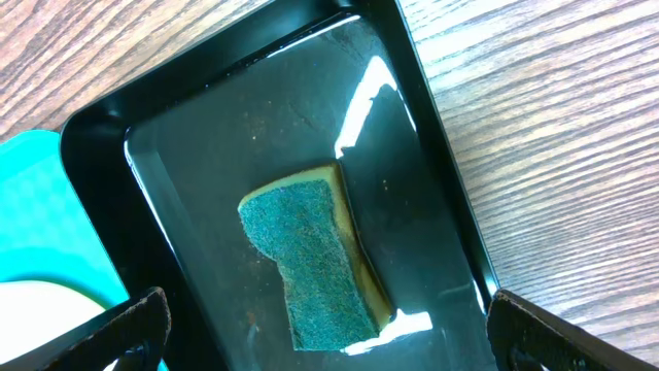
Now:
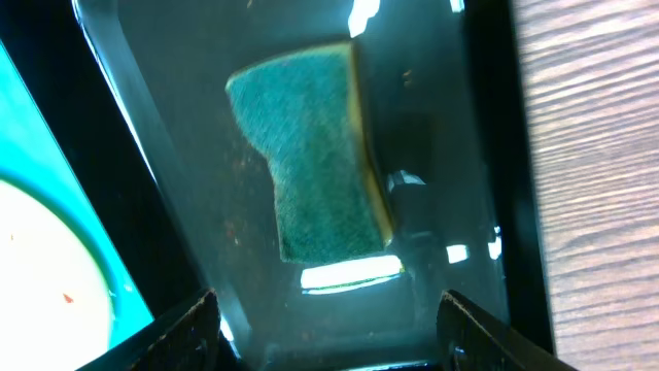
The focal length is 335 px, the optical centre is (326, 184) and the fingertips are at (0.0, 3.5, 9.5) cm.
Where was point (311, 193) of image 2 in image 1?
[312, 291]
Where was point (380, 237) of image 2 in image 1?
[376, 324]
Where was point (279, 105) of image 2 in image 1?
[279, 222]
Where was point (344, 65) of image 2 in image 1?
[328, 187]
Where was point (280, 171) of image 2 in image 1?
[287, 272]
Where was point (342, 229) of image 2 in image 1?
[342, 319]
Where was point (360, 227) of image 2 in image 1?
[357, 316]
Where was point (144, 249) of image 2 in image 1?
[178, 341]
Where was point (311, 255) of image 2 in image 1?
[318, 343]
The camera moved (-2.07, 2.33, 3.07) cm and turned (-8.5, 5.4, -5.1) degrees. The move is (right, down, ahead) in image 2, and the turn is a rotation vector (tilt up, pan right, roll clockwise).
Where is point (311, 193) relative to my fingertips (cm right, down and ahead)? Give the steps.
Match in image 1: (312, 291)
Lens distortion: small
Without the rotation = (312, 291) rotated by (8.5, -5.4, 5.1) degrees = (274, 236)
Parallax in y = 236 - 193 = 43 px
Pixels from centre = 236 - 184 = 52 px
Depth = (focal length · move down - pixels from centre · move ahead) / parallax = (335 · 2.33 - 52 · 3.07) / 43 = (780.55 - 159.64) / 43 = 620.91 / 43 = 14.4 cm
Right of the camera = (x - centre x) · depth / focal length = (311 - 326) · 14.4 / 335 = -0.6 cm
Down from the camera = (y - centre y) · depth / focal length = (193 - 184) · 14.4 / 335 = 0.4 cm
Offset = (right, down, depth) - fingertips = (-0.6, 0.4, 14.4) - (0.0, 3.5, 9.5) = (-0.6, -3.1, 4.9) cm
Between the fingers? no
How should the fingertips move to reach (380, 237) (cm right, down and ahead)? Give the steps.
Match in image 1: (376, 324)
Lens distortion: small
Without the rotation = (376, 324) rotated by (8.5, -5.4, 5.1) degrees = (333, 270)
Parallax in x = 333 - 380 = -47 px
Pixels from centre = 333 - 326 = 7 px
Depth = (focal length · move right - pixels from centre · move ahead) / parallax = (335 · (-2.07) - 7 · 3.07) / (-47) = (-693.45 - 21.49) / (-47) = -714.94 / (-47) = 15.2 cm
Right of the camera = (x - centre x) · depth / focal length = (380 - 326) · 15.2 / 335 = 2.5 cm
Down from the camera = (y - centre y) · depth / focal length = (237 - 184) · 15.2 / 335 = 2.4 cm
Offset = (right, down, depth) - fingertips = (2.5, 2.4, 15.2) - (0.0, 3.5, 9.5) = (2.5, -1.1, 5.7) cm
Between the fingers? no
